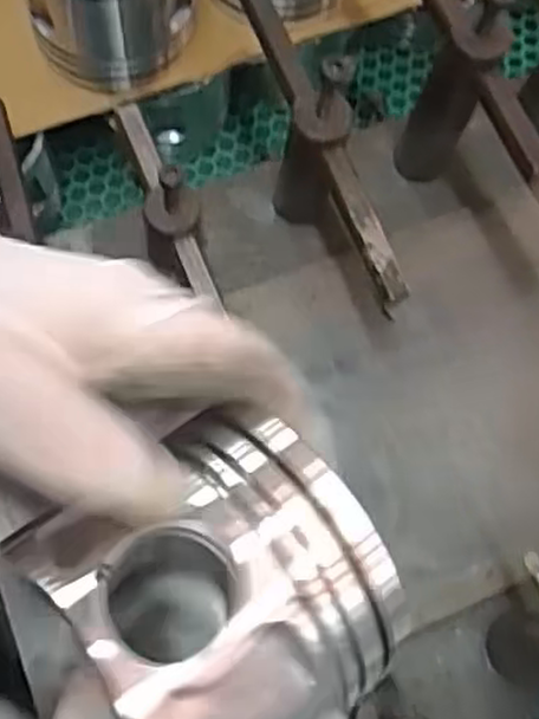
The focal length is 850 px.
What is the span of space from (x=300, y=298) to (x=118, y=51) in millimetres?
150

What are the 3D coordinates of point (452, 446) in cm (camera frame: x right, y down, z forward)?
(7.2, 3.3, 34.4)

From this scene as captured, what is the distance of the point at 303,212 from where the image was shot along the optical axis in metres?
0.372

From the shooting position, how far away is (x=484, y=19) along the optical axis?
29.6 centimetres

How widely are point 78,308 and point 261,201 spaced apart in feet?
0.593

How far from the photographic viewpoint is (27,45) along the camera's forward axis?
0.451m

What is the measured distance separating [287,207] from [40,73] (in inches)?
7.03

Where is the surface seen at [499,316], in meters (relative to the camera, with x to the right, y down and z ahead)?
(0.097, -0.019, 0.364)

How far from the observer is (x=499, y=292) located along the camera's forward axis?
367mm

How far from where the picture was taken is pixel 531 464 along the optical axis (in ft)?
1.130

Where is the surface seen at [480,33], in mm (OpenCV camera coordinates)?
(76, -118, 301)

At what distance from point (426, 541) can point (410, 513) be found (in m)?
0.011

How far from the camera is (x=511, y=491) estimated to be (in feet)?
1.118

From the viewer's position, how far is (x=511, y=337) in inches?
14.16

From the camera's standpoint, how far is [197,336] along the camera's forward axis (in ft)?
0.731

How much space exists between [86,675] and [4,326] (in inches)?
3.56

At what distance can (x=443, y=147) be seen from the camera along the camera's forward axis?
0.366 m
